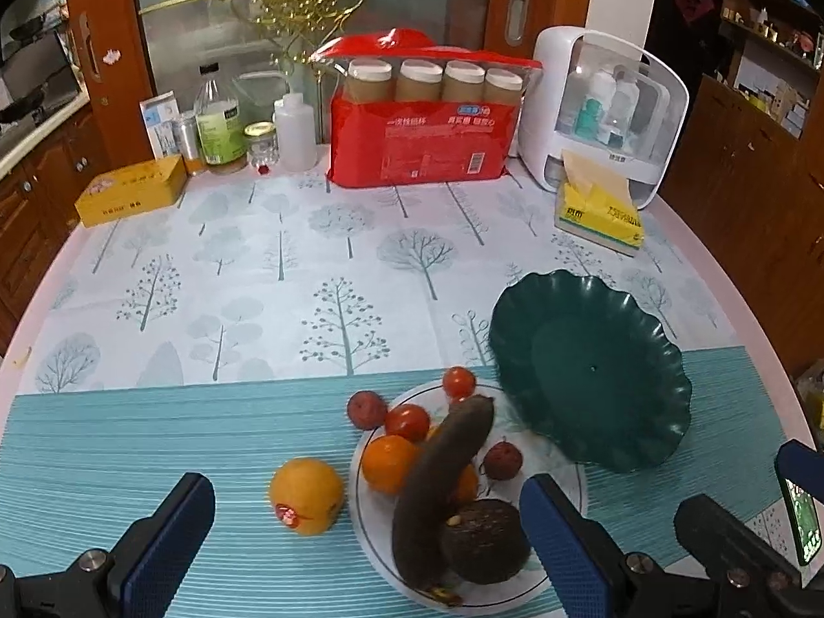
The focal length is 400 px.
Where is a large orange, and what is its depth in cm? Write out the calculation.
Position in the image: (388, 457)
Endpoints: (372, 488), (399, 435)
Apparent size = sqrt((399 - 372)**2 + (488 - 435)**2) = 59 px
Real size ~ 4.3 cm
Distance = focal length * real size / apparent size = 400 * 4.3 / 59 = 29.2 cm
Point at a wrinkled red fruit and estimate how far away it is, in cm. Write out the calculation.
Position in the image: (366, 410)
Endpoints: (346, 410), (386, 410)
Apparent size = 386 - 346 = 40 px
Real size ~ 3.2 cm
Distance = focal length * real size / apparent size = 400 * 3.2 / 40 = 32.0 cm
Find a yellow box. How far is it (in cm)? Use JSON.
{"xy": [147, 185], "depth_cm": 49.7}
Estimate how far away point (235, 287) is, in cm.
42.3
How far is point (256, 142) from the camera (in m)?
0.560
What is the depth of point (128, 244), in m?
0.481
